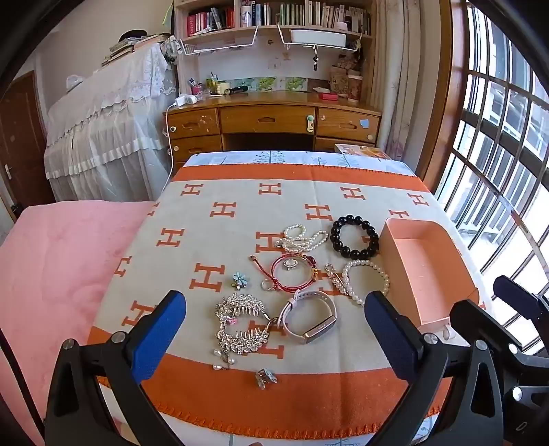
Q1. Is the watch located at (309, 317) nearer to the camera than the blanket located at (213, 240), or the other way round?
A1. The watch.

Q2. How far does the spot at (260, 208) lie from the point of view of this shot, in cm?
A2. 38.3 centimeters.

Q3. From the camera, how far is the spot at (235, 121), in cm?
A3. 97.4 centimeters.

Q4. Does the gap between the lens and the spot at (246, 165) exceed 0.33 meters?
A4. Yes.

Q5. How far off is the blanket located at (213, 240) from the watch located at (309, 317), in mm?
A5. 189 millimeters.

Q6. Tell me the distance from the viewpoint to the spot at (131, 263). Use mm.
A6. 293 millimeters.

